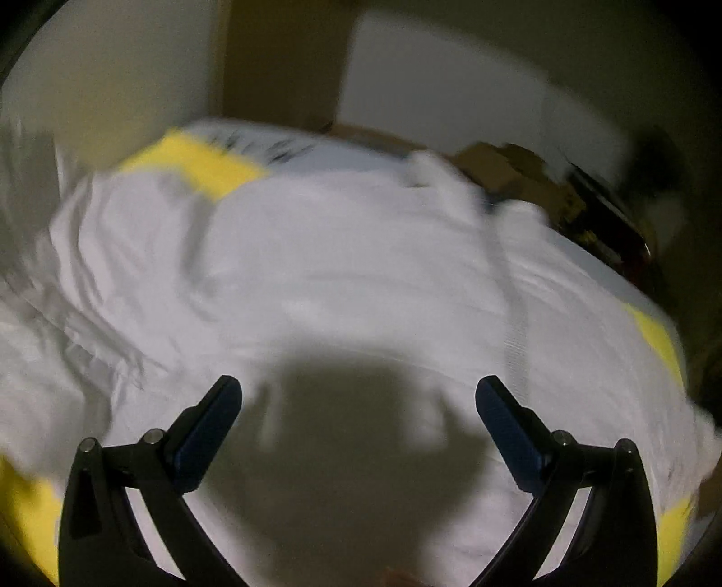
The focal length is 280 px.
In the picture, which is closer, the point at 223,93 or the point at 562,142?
the point at 223,93

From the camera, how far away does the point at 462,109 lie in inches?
44.93

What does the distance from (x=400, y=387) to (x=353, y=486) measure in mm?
68

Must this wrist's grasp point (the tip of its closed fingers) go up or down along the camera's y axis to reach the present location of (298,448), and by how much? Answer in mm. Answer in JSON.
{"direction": "down", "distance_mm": 47}

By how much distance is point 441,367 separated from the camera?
0.576ft

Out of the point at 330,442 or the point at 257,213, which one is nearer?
the point at 330,442

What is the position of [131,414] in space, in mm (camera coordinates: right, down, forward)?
(-140, 73, 118)

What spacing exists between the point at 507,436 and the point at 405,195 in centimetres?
25.0

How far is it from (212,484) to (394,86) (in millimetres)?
1631

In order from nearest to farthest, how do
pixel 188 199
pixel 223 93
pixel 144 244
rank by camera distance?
pixel 144 244
pixel 188 199
pixel 223 93

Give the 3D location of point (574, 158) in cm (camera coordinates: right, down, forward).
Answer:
(124.1, -78.7, 106.5)

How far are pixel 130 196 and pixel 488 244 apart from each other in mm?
412

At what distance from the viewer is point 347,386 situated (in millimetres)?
162

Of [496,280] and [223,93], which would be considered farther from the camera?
[223,93]

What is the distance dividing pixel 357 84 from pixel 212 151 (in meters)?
1.32

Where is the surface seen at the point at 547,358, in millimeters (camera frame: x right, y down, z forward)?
(164, 53, 194)

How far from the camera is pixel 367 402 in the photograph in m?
0.16

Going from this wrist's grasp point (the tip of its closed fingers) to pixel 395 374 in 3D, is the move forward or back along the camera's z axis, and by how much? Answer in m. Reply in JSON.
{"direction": "forward", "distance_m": 0.040}

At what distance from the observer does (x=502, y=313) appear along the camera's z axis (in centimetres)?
21.3

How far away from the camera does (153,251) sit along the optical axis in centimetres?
19.2

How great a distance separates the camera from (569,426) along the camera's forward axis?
156mm

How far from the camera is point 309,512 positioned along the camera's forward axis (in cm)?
11.3

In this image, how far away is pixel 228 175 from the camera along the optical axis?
0.922 feet

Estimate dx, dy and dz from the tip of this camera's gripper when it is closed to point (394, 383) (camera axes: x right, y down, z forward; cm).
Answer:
(2.2, 1.7, 3.7)

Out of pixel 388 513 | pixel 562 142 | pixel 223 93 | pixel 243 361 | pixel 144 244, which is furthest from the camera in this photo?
pixel 562 142

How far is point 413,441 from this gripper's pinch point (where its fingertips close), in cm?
6.2

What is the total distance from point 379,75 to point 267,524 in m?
1.66
